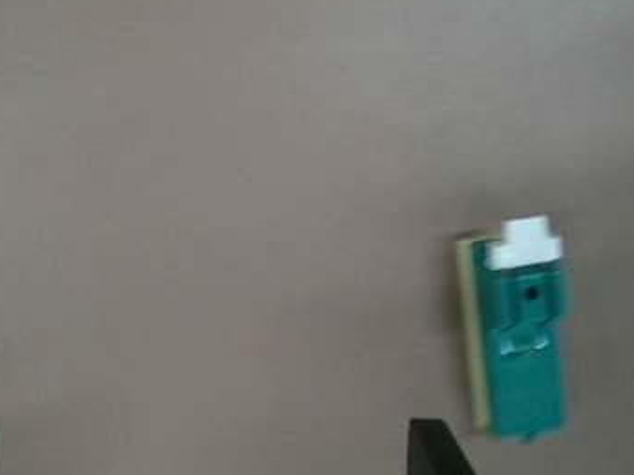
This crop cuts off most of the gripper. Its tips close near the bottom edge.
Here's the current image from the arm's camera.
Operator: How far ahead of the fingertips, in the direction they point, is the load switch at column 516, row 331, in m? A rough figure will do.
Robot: Roughly 0.25 meters ahead of the tips.
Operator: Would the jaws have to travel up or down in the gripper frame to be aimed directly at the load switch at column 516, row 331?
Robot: The gripper should go down.
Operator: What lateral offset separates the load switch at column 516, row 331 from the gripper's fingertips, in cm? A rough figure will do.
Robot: About 17 centimeters right.
